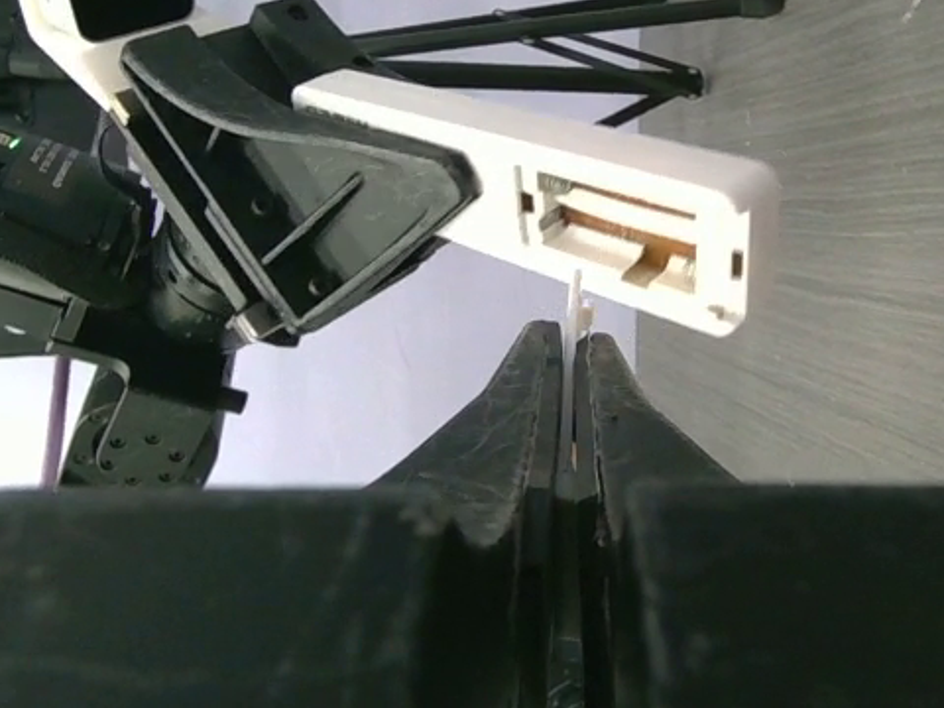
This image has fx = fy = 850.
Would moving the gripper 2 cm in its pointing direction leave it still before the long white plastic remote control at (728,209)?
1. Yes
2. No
1. Yes
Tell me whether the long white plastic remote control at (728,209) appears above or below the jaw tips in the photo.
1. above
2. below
1. above
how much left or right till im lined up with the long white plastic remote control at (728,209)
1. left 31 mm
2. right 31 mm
2. right 31 mm
